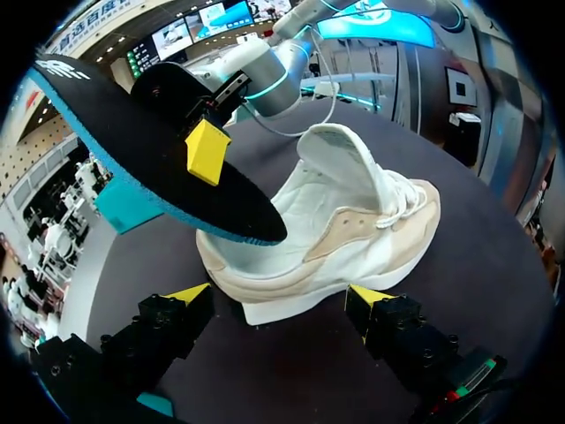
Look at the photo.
1. Is point (296, 306) or is the shoe at (345, 234) the farther one from the camera?
A: the shoe at (345, 234) B: point (296, 306)
B: point (296, 306)
2. What's the as-the-crow-flies distance from the shoe at (345, 234) to point (224, 138)?
A: 2.0 in B: 0.5 in C: 4.1 in D: 1.0 in
C: 4.1 in
3. What's the z-distance of point (224, 138) from the camera?
A: 6.9 in B: 4.4 in
B: 4.4 in
4. Point (360, 220) closer than point (282, 129)?
A: Yes B: No
A: Yes
5. From point (139, 274), how far is point (282, 129)?
A: 2.5 in B: 23.7 in C: 11.2 in D: 5.3 in
B: 23.7 in
6. Point (139, 274) and point (247, 173): which is further from the camera?
A: point (139, 274) B: point (247, 173)
B: point (247, 173)
